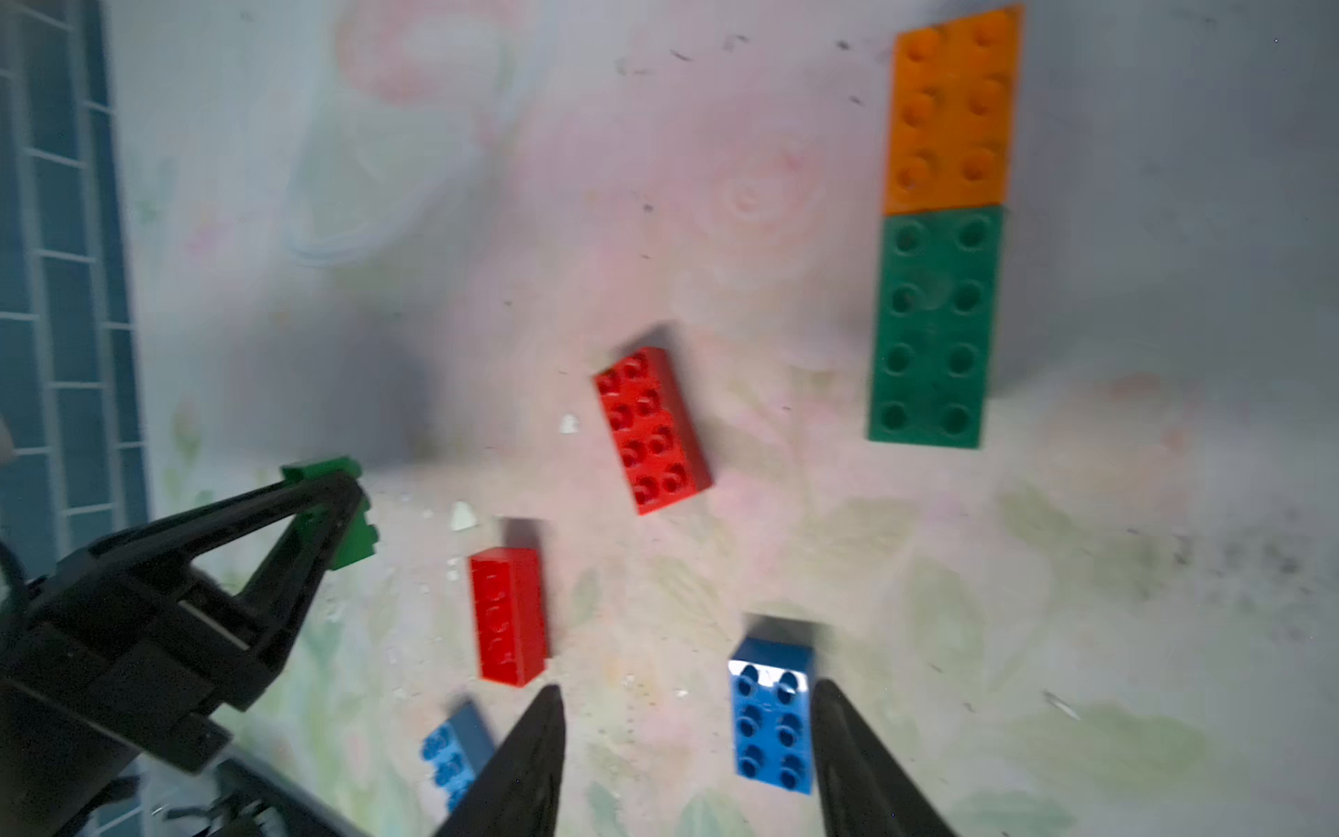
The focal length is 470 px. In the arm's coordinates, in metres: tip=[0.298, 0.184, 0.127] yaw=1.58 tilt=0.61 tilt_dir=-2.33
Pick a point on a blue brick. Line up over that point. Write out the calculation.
Blue brick: pixel (772, 717)
Where the gripper would land: (801, 548)
Offset right in the image ≈ -0.008 m
Offset up in the image ≈ -0.060 m
Image right, in the arm's axes = (cos(yaw), sin(yaw)) = (cos(1.58), sin(1.58)) = (-0.009, 1.000)
Image up, in the arm's axes = (-sin(yaw), cos(yaw)) = (-1.000, -0.009)
Move = offset right × image right + offset up × image up = -0.008 × (-0.009, 1.000) + (-0.060) × (-1.000, -0.009) = (0.060, -0.007) m
New position = tip + move = (0.298, 0.184) + (0.060, -0.007) = (0.358, 0.177) m
Distance to move = √(0.060² + (-0.007)²) = 0.060 m
Lined up to begin with (within 0.02 m)? 0.060 ≥ 0.02, so no
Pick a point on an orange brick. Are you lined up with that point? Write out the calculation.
Orange brick: pixel (948, 109)
Where the gripper would land: (801, 548)
Offset right in the image ≈ 0.046 m
Offset up in the image ≈ 0.133 m
Image right, in the arm's axes = (cos(yaw), sin(yaw)) = (cos(1.58), sin(1.58)) = (-0.009, 1.000)
Image up, in the arm's axes = (-sin(yaw), cos(yaw)) = (-1.000, -0.009)
Move = offset right × image right + offset up × image up = 0.046 × (-0.009, 1.000) + 0.133 × (-1.000, -0.009) = (-0.133, 0.045) m
New position = tip + move = (0.298, 0.184) + (-0.133, 0.045) = (0.165, 0.229) m
Distance to move = √((-0.133)² + 0.045²) = 0.140 m
Lined up (within 0.02 m)? 0.140 ≥ 0.02, so no
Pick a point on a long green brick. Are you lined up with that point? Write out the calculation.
Long green brick: pixel (930, 325)
Where the gripper would land: (801, 548)
Offset right in the image ≈ 0.044 m
Offset up in the image ≈ 0.078 m
Image right, in the arm's axes = (cos(yaw), sin(yaw)) = (cos(1.58), sin(1.58)) = (-0.009, 1.000)
Image up, in the arm's axes = (-sin(yaw), cos(yaw)) = (-1.000, -0.009)
Move = offset right × image right + offset up × image up = 0.044 × (-0.009, 1.000) + 0.078 × (-1.000, -0.009) = (-0.078, 0.043) m
New position = tip + move = (0.298, 0.184) + (-0.078, 0.043) = (0.220, 0.227) m
Distance to move = √((-0.078)² + 0.043²) = 0.089 m
Lined up (within 0.02 m)? 0.089 ≥ 0.02, so no
